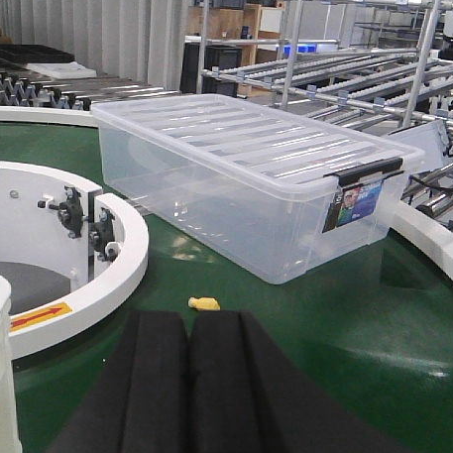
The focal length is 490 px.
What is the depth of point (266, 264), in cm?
74.1
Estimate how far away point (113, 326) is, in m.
0.64
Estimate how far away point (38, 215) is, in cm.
103.4
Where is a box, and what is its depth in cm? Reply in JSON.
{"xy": [280, 189], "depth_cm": 66.1}
